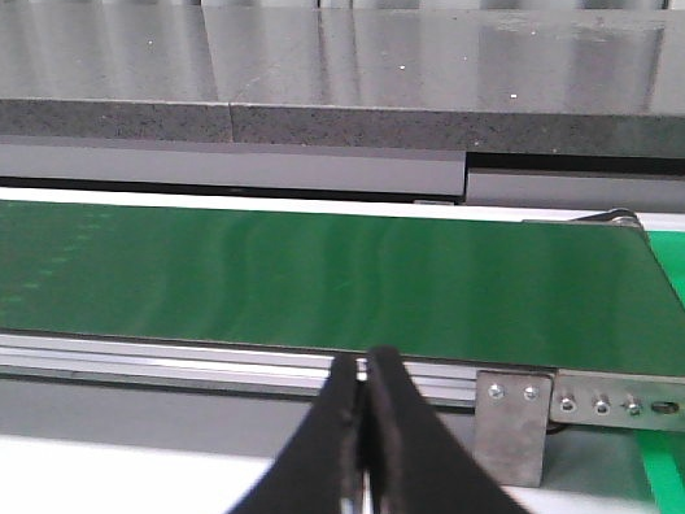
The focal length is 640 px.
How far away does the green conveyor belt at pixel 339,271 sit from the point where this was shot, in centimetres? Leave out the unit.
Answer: 37.2
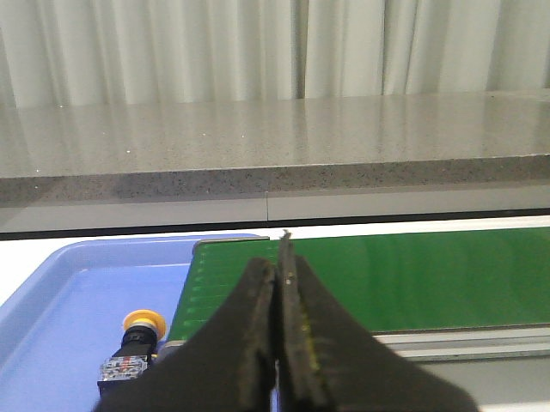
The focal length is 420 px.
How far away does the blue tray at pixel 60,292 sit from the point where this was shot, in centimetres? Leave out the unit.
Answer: 47.8
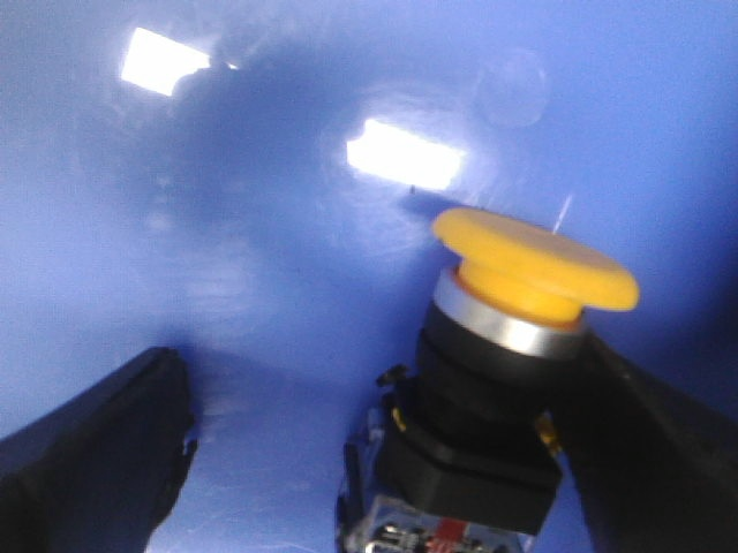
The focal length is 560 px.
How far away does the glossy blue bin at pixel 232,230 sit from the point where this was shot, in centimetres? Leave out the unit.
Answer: 11.7
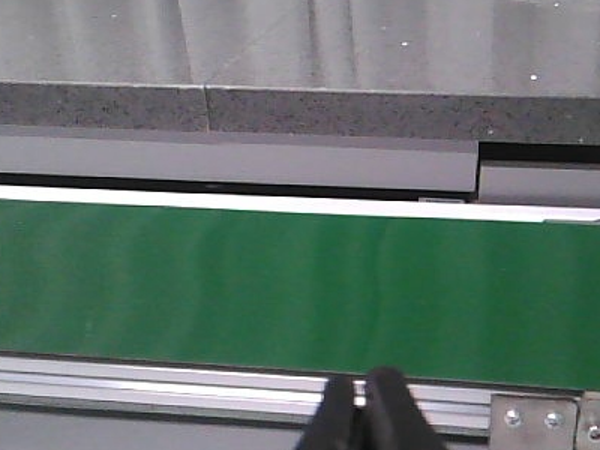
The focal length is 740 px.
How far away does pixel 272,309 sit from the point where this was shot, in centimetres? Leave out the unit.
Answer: 34.9
